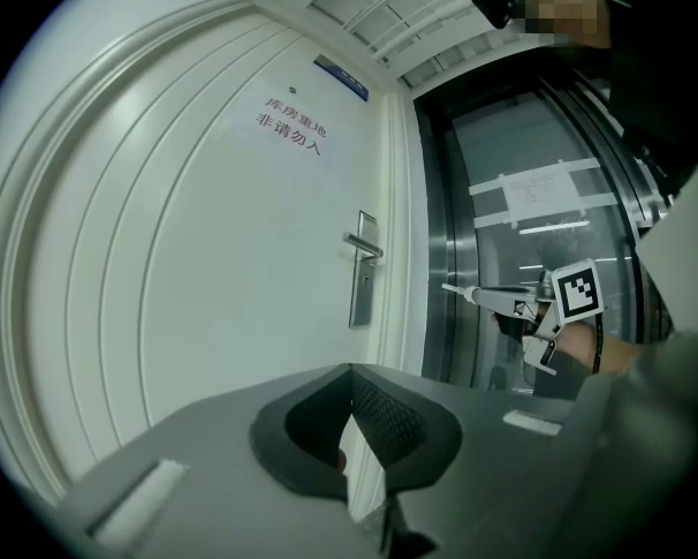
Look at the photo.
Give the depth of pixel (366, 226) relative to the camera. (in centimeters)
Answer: 49.8
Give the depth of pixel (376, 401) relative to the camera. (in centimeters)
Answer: 7.8
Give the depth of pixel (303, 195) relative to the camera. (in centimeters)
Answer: 38.2
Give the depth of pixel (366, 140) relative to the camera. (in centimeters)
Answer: 54.2
